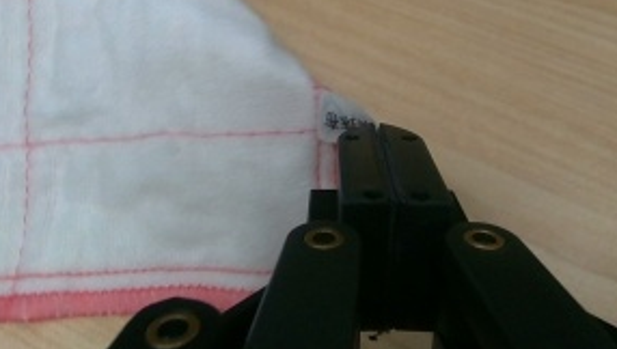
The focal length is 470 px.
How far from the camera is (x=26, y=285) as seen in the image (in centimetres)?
13.3

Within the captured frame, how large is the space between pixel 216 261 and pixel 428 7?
0.407 feet

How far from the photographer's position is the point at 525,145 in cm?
15.0

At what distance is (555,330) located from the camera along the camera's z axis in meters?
0.054

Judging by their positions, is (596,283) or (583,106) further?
(583,106)

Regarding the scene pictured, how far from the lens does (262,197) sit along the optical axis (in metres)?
0.130

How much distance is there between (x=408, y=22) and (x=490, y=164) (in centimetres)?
6.3

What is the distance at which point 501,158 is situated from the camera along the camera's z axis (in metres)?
0.148

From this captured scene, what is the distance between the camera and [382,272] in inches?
3.17

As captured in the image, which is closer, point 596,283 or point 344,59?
point 596,283

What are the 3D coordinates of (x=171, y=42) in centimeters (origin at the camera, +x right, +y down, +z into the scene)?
(-4.6, -4.5, 15.8)

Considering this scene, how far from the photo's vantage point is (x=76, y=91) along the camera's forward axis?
0.154m

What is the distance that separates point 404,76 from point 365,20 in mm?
29

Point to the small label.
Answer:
[344, 117]

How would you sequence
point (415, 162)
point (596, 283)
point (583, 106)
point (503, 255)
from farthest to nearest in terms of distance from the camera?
point (583, 106) → point (596, 283) → point (415, 162) → point (503, 255)

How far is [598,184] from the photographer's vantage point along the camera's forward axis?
0.470 feet

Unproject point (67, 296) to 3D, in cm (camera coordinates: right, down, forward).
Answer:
(-6.5, 3.3, 13.2)

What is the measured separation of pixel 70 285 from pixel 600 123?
17.2cm
